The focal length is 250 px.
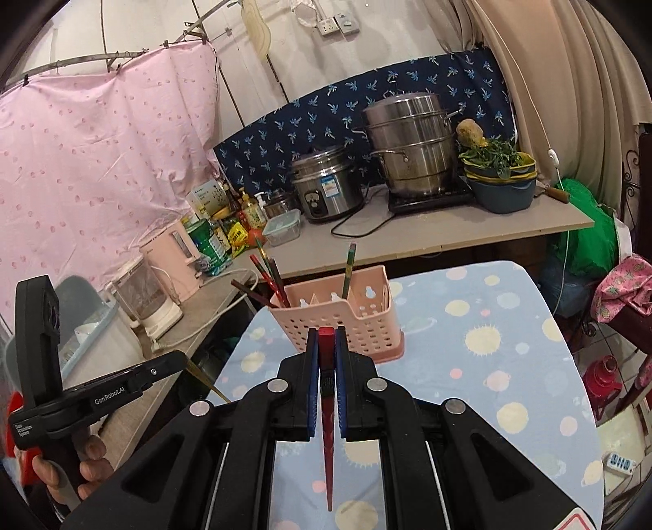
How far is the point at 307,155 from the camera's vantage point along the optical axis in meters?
0.870

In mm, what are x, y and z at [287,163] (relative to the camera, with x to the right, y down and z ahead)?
(-199, -545, 1152)

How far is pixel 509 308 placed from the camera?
36.6 centimetres

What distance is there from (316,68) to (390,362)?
1246 millimetres

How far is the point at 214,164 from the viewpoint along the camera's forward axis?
3.879ft

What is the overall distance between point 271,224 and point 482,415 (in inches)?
36.23

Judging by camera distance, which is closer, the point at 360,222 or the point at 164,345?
the point at 164,345

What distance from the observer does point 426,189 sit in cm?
70.9

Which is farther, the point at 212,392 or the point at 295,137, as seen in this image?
the point at 295,137

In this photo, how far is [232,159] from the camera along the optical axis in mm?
1182

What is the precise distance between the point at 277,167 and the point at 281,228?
47.6 cm

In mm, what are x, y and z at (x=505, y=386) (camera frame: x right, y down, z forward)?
(247, 156, 261)

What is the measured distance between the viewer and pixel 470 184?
2.049 feet

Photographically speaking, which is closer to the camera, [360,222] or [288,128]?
[360,222]

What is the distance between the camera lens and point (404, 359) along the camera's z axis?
38.2 cm

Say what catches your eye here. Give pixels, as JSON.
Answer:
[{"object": "gold spoon handle", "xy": [208, 383]}, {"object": "red chopstick", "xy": [328, 448]}, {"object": "basket", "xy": [351, 322]}]

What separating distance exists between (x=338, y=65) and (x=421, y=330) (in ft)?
3.846

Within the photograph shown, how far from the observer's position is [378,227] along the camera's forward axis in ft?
2.459
